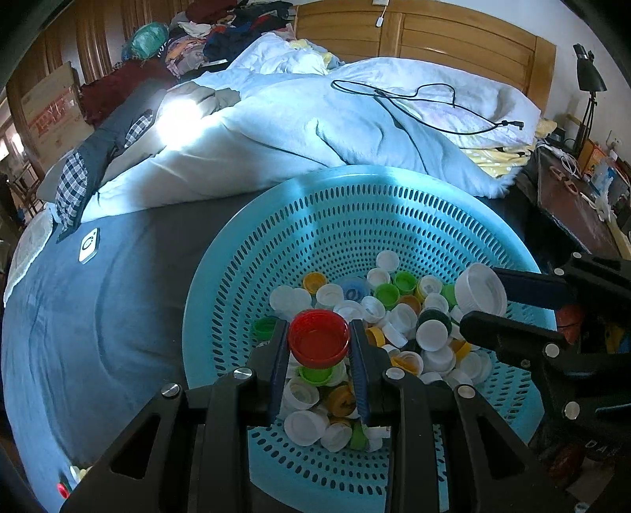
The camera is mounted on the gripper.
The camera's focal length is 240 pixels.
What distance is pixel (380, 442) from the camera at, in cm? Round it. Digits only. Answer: 18
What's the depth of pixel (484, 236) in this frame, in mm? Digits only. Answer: 247
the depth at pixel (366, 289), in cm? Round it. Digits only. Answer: 30
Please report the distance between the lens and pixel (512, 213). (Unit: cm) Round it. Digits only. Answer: 39
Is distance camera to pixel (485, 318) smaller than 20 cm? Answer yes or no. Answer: Yes
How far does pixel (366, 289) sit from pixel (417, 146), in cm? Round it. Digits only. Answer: 30
